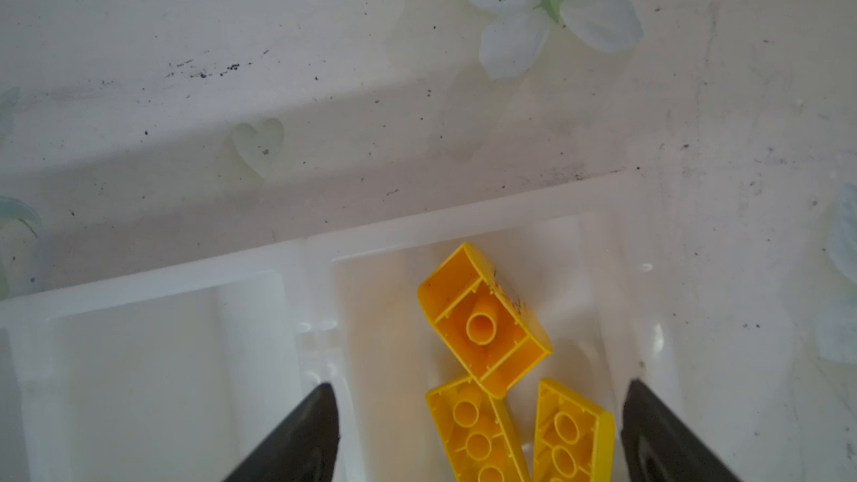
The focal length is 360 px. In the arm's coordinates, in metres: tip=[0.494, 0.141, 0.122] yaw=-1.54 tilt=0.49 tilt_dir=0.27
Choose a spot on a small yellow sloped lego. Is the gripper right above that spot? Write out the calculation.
Small yellow sloped lego: at (473, 420)
Where the gripper would land: (500, 317)
Gap right in the image ≈ -0.014 m
Gap up in the image ≈ -0.053 m
Image right, in the arm's axes = (cos(yaw), sin(yaw)) = (cos(-1.54), sin(-1.54)) = (0.031, -1.000)
Image up, in the arm's axes = (-sin(yaw), cos(yaw)) = (1.000, 0.031)
Move = gap right · image right + gap up · image up = -0.014 · (0.031, -1.000) + (-0.053) · (1.000, 0.031) = (-0.053, 0.012) m
Goal = tip + move = (0.494, 0.141) + (-0.053, 0.012) = (0.441, 0.153) m
Length of the move = √((-0.053)² + 0.012²) = 0.054 m
Lined up (within 0.02 m)? 0.054 ≥ 0.02, so no
